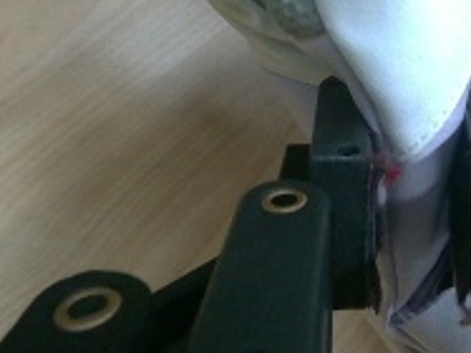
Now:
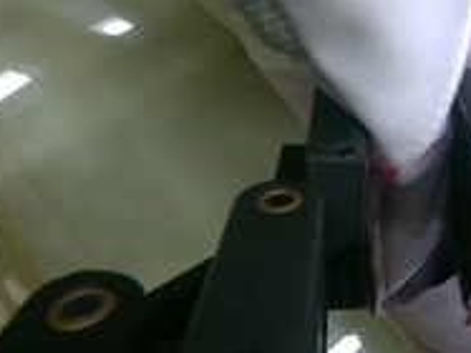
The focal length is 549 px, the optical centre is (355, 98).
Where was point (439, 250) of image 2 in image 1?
moved
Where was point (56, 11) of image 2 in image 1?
out of view
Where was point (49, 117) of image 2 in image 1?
out of view
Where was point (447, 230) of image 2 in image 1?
moved
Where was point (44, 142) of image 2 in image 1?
out of view
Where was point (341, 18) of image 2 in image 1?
moved
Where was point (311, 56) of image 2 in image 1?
moved
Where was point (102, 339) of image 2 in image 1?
on the gripper
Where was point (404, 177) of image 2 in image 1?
moved
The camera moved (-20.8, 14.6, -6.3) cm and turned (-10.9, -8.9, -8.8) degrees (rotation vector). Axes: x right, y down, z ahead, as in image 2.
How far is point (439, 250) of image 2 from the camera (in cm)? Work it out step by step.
Match in image 1: it moved, so can't triangulate
Estimated depth: about 9.2 cm
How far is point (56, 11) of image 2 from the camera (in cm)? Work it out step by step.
Match in image 1: out of view, so can't triangulate
Estimated depth: about 15.3 cm
